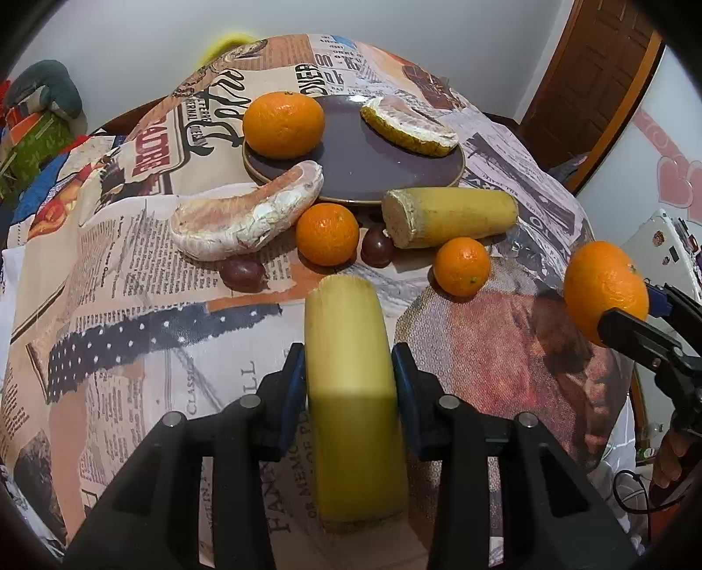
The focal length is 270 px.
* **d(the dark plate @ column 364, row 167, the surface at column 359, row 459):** 20 centimetres
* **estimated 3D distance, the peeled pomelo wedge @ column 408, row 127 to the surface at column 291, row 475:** 26 centimetres
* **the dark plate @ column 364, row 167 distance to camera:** 21 centimetres
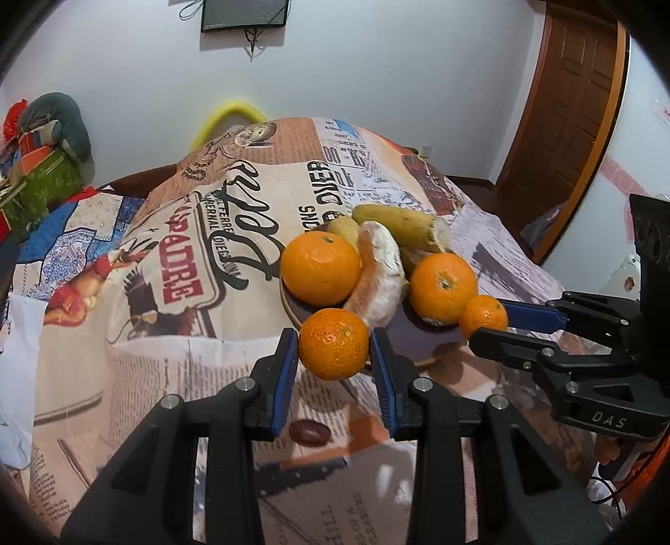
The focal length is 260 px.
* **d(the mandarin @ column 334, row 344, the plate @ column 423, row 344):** 12 centimetres
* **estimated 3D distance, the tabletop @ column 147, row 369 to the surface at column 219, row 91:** 132 centimetres
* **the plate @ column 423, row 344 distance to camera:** 20 centimetres
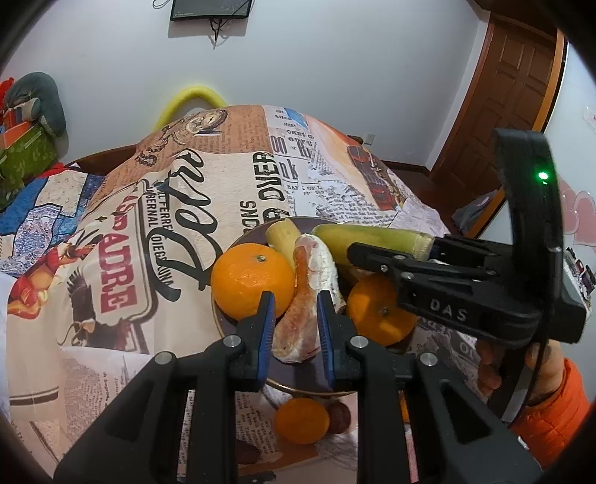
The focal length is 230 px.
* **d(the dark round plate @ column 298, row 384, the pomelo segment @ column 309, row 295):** 7 centimetres
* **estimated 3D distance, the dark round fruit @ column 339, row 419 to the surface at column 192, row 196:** 31 centimetres
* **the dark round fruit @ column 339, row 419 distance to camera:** 13 centimetres
